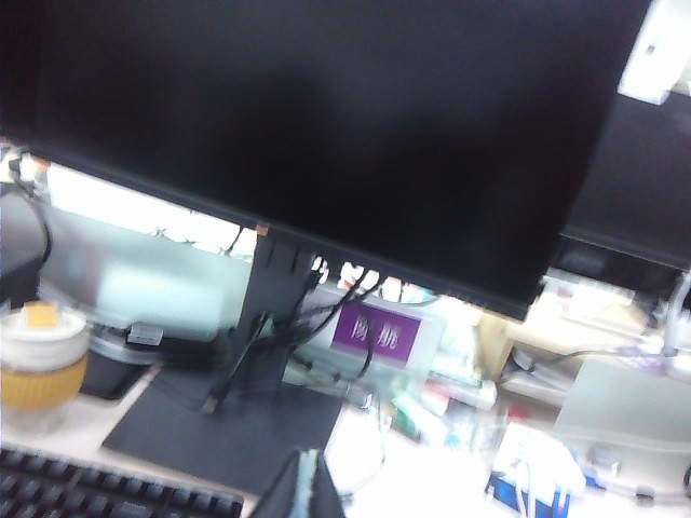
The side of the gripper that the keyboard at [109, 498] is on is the left.
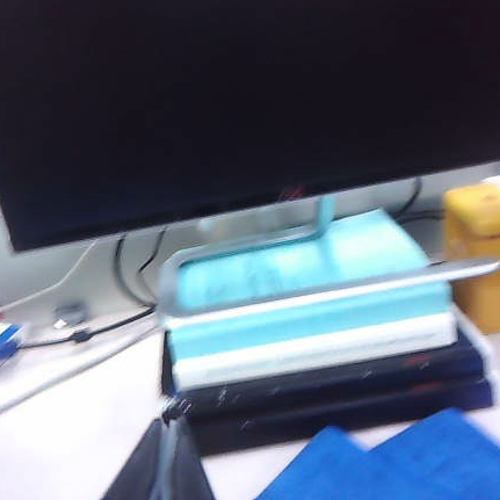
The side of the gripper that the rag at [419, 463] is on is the right.
